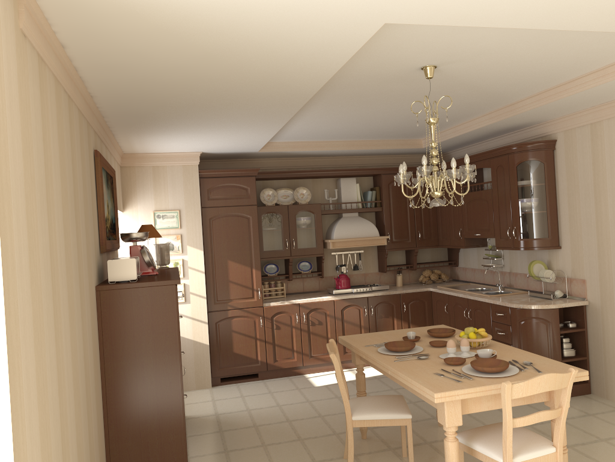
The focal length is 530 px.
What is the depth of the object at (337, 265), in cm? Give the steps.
Opposite edges: (336, 253), (337, 273)
True span ≈ 25.0 cm
Span in pixels = √((337 − 336)² + (273 − 253)²) = 20 px
Depth = focal length × true span ÷ span in pixels = 530 × 25.0 ÷ 20 = 662.5 cm
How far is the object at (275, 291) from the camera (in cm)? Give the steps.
Opposite edges: (262, 290), (285, 290)
True span ≈ 27.2 cm
Span in pixels = 285 − 262 = 23 px
Depth = focal length × true span ÷ span in pixels = 530 × 27.2 ÷ 23 = 626.8 cm
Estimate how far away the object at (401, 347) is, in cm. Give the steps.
Opposite edges: (384, 347), (415, 345)
True span ≈ 20.3 cm
Span in pixels = √((415 − 384)² + (347 − 345)²) = 31 px
Depth = focal length × true span ÷ span in pixels = 530 × 20.3 ÷ 31 = 347.1 cm
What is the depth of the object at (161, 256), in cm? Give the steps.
Opposite edges: (162, 243), (163, 267)
True span ≈ 21.2 cm
Span in pixels = √((163 − 162)² + (267 − 243)²) = 24 px
Depth = focal length × true span ÷ span in pixels = 530 × 21.2 ÷ 24 = 468.2 cm
